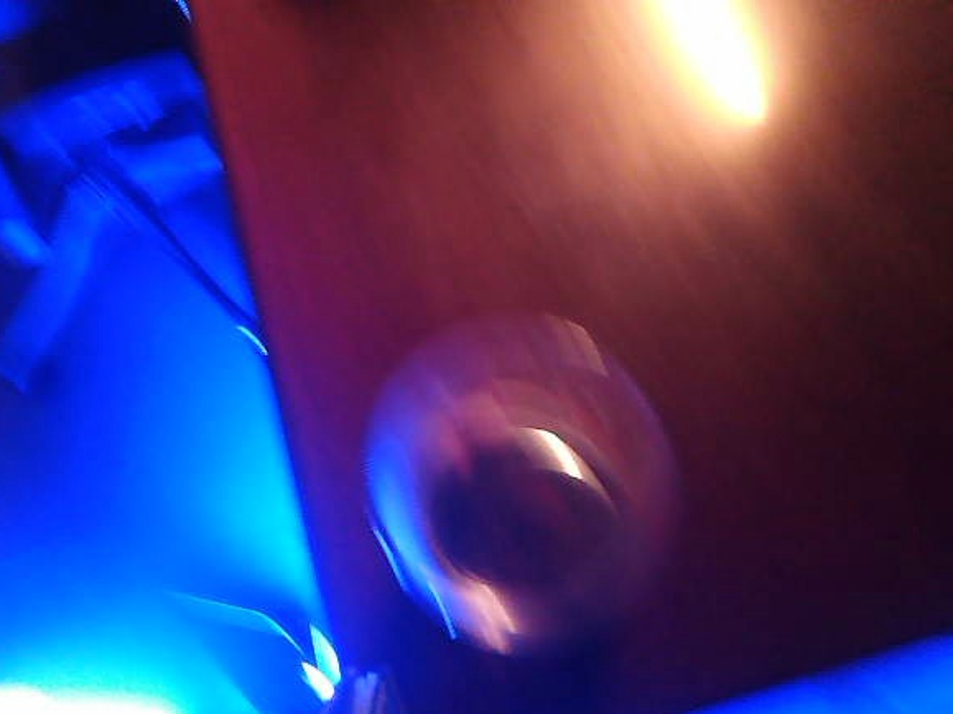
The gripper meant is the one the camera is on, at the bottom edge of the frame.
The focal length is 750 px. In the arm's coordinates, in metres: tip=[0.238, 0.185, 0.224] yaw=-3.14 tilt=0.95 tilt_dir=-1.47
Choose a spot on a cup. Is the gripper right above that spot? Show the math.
Cup: at (519, 487)
Spot straight below the gripper: (482, 695)
Error right in the picture ≈ 0.015 m
Error up in the picture ≈ 0.072 m
Picture right, in the arm's axes = (cos(yaw), sin(yaw)) = (cos(-3.14), sin(-3.14)) = (-1.000, -0.002)
Picture up, in the arm's axes = (-sin(yaw), cos(yaw)) = (0.002, -1.000)
Move = error right * picture right + error up * picture up = 0.015 * (-1.000, -0.002) + 0.072 * (0.002, -1.000) = (-0.015, -0.072) m
Goal = tip + move = (0.238, 0.185) + (-0.015, -0.072) = (0.223, 0.113) m
Length of the move = sqrt((-0.015)^2 + (-0.072)^2) = 0.074 m
Lined up (within 0.02 m)? 0.074 >= 0.02, so no
